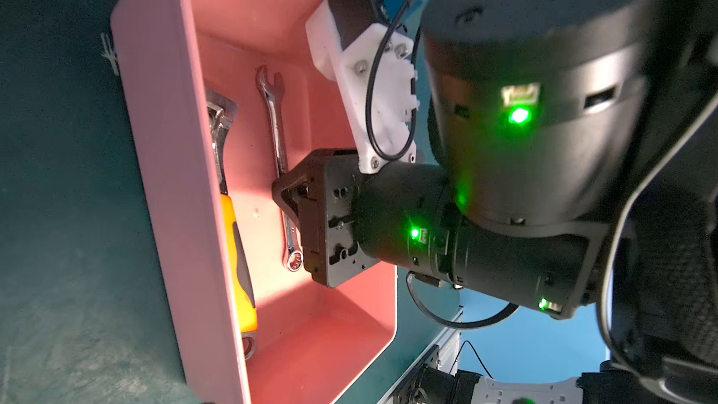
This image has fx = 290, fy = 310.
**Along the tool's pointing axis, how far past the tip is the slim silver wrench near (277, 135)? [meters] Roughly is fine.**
0.17

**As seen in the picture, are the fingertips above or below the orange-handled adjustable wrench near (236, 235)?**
below

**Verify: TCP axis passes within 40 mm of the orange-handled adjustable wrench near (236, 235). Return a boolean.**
false

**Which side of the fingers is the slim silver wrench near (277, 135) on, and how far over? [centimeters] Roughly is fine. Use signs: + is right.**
-7

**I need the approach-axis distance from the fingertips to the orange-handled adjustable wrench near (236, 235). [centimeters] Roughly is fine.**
11

